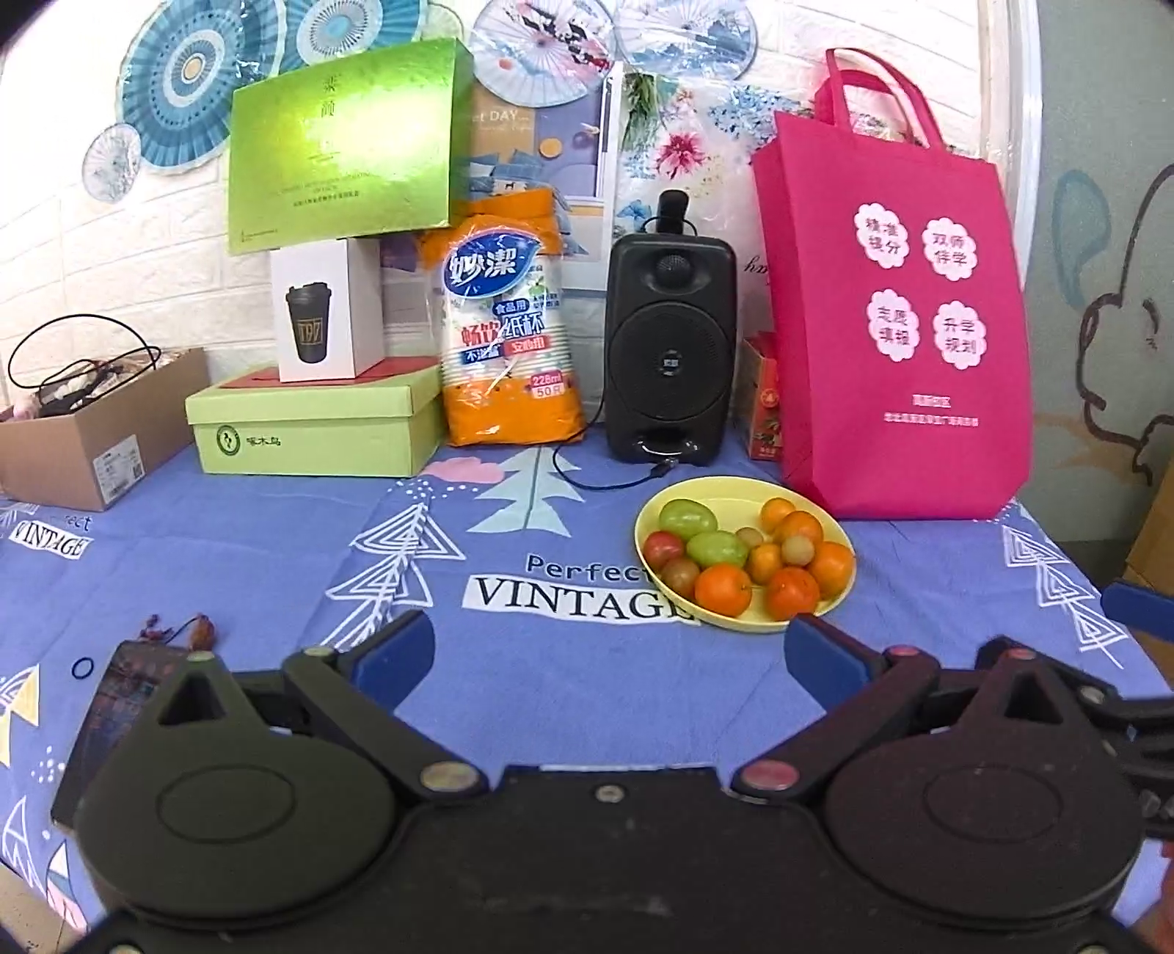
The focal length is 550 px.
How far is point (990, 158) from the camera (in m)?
0.50
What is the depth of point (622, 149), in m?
0.53
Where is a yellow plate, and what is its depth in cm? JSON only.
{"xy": [735, 501], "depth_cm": 51.0}
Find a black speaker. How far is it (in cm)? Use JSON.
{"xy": [670, 326], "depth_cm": 50.7}
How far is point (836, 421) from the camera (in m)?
0.47
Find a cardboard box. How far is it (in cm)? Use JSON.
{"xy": [344, 147], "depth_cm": 43.8}
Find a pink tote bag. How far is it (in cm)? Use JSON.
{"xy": [890, 256], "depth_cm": 47.4}
